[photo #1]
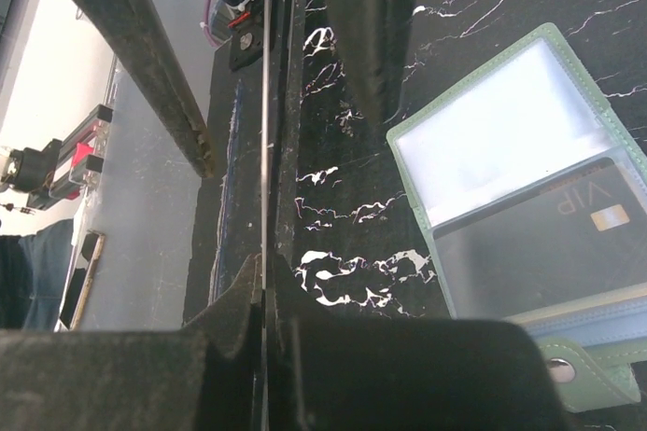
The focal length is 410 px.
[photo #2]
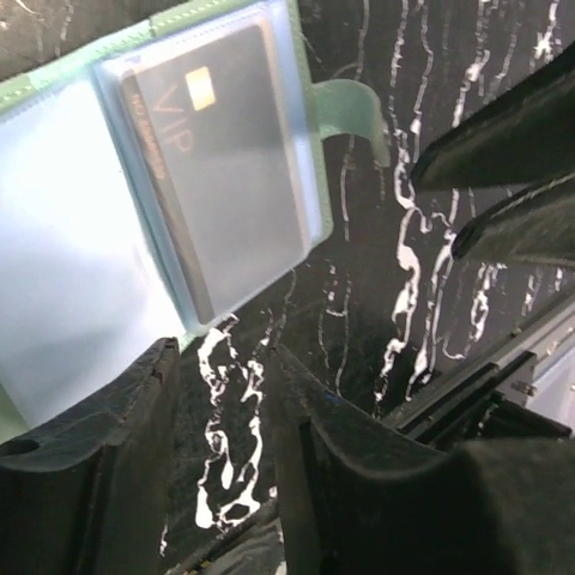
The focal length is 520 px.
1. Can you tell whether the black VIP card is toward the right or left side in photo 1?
Right
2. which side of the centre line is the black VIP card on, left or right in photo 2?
Left
